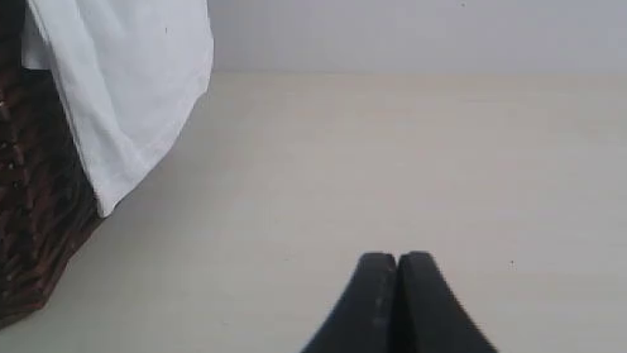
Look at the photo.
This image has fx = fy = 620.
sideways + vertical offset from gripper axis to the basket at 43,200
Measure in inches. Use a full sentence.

The alignment correction needed for the basket at 43,200 in the end effector's frame is 8.0 inches to the left and 3.8 inches down.

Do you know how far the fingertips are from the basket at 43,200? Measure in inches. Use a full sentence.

Measured at the fingertips, my distance to the basket at 43,200 is 12.7 inches.

